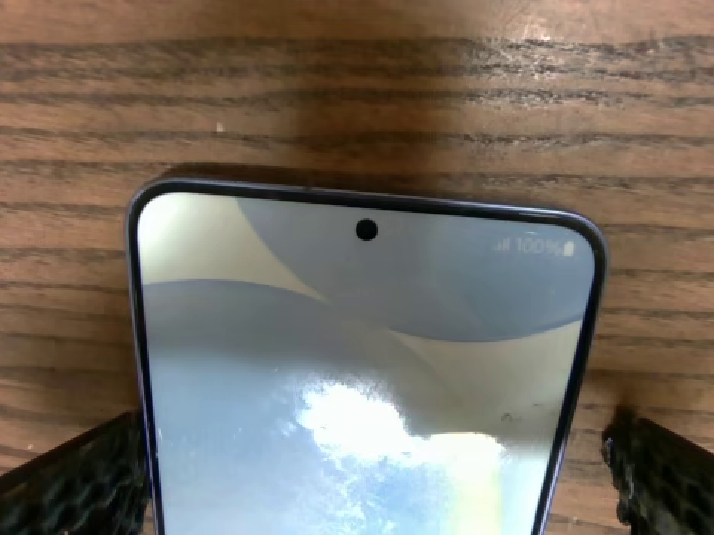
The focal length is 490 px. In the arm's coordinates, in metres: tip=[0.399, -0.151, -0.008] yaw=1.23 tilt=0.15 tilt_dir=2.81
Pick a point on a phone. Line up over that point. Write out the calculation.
Phone: pixel (363, 321)
Where the gripper would land: (384, 439)
Error right in the image ≈ -0.004 m
Error up in the image ≈ 0.026 m
Image right, in the arm's axes = (cos(yaw), sin(yaw)) = (cos(1.23), sin(1.23)) = (0.334, 0.942)
Image up, in the arm's axes = (-sin(yaw), cos(yaw)) = (-0.942, 0.334)
Move = error right * image right + error up * image up = -0.004 * (0.334, 0.942) + 0.026 * (-0.942, 0.334) = (-0.026, 0.005) m
Goal = tip + move = (0.399, -0.151) + (-0.026, 0.005) = (0.373, -0.146) m
Length of the move = sqrt((-0.026)^2 + 0.005^2) = 0.026 m
Lined up before moving (within 0.02 m)? 0.026 >= 0.02, so no
